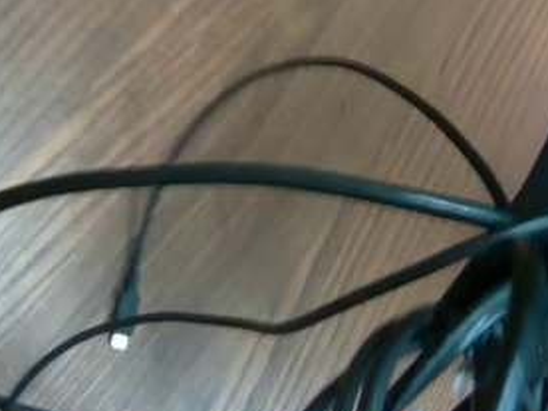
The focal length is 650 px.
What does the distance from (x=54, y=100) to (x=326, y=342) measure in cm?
22.0

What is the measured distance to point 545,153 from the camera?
5.71 inches

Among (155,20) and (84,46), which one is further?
(155,20)

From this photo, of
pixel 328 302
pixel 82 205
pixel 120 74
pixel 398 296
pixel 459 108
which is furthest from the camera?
pixel 459 108

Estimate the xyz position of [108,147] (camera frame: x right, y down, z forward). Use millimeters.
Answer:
(-92, -32, 349)

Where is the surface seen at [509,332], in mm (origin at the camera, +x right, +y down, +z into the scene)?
(46, 25, 135)

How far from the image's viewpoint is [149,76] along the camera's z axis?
370 millimetres

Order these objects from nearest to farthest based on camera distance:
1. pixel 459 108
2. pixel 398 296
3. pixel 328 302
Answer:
pixel 328 302
pixel 398 296
pixel 459 108

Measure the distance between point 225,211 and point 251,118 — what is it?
2.47 inches

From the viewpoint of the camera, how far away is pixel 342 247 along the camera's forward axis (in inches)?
16.87

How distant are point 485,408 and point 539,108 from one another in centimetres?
47.8

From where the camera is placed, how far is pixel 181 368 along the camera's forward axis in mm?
354

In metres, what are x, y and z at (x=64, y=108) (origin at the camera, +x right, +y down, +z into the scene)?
(-0.114, -0.053, 0.339)

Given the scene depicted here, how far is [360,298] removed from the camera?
423 millimetres

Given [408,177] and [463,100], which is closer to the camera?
[408,177]

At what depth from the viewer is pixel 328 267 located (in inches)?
16.54

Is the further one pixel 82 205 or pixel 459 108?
pixel 459 108

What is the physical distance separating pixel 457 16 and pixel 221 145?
0.794ft

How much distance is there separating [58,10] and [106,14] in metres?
0.028

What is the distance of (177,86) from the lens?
14.94 inches

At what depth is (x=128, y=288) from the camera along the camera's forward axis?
34.2 cm

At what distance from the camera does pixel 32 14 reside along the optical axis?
33.7 centimetres

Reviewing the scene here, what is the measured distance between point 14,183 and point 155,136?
0.282ft
